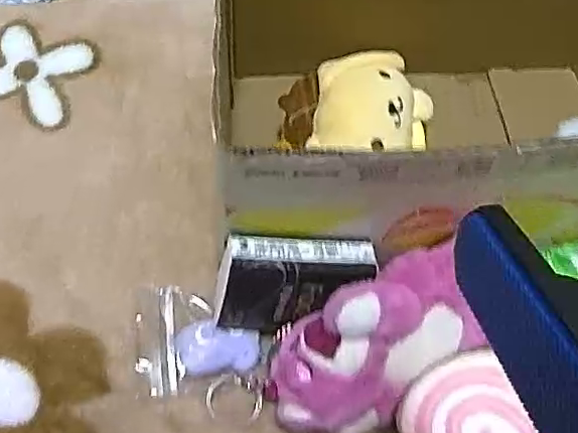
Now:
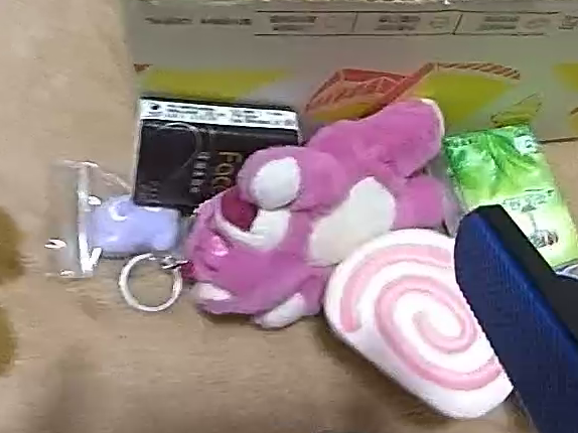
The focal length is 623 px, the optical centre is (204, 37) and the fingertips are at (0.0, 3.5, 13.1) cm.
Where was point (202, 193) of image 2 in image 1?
[284, 319]
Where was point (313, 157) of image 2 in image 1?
[392, 291]
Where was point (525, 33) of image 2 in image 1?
out of view
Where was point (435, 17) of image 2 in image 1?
[506, 162]
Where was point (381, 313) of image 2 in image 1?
[451, 429]
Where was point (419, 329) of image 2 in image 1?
out of view
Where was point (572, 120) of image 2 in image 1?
out of view
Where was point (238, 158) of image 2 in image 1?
[320, 290]
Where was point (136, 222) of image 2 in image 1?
[220, 345]
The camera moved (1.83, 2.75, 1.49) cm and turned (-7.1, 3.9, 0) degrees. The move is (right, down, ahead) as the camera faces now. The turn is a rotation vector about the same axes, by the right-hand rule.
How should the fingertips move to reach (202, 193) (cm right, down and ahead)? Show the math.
Same point in image 1: (284, 319)
Lens distortion: too large to triangulate
Estimated depth: about 25.5 cm
Right of the camera: about -0.1 cm
Down from the camera: about 6.6 cm
From the fingertips = (right, down, depth) - fingertips = (-0.1, 6.6, 25.5) - (0.0, 3.5, 13.1) = (-0.1, 3.1, 12.4) cm
Would the fingertips close on that exact spot? no
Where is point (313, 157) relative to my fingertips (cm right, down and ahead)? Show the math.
Same point in image 1: (392, 291)
Lens distortion: too large to triangulate
Estimated depth: about 22.2 cm
Right of the camera: about 4.0 cm
Down from the camera: about 4.4 cm
From the fingertips = (right, down, depth) - fingertips = (4.0, 4.4, 22.2) - (0.0, 3.5, 13.1) = (4.0, 0.9, 9.1) cm
Would the fingertips close on that exact spot? no
